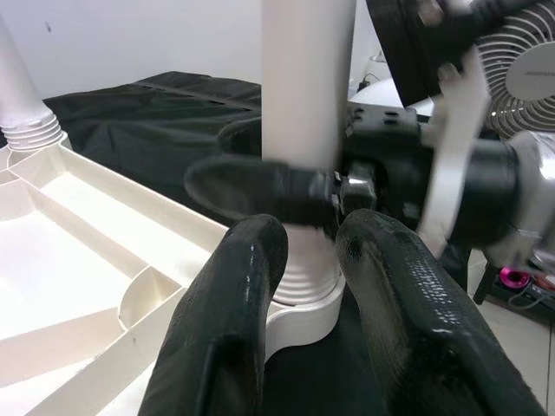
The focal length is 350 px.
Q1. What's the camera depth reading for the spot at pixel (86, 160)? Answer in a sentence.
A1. It's 30.6 centimetres away.

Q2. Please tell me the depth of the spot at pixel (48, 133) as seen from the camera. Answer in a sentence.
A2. It's roughly 33.8 centimetres from the lens.

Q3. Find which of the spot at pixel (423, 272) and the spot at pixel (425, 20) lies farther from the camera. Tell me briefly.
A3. the spot at pixel (425, 20)

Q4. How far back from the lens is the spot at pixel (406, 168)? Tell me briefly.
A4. About 12.9 centimetres from the camera.

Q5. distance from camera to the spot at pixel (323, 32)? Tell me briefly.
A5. About 12.6 centimetres.

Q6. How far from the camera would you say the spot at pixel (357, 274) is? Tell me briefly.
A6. 8.5 centimetres from the camera.

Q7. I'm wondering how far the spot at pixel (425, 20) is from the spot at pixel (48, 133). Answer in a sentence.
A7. I get 35.9 centimetres.

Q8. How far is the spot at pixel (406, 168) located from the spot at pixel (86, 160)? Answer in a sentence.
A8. That's roughly 28.3 centimetres.

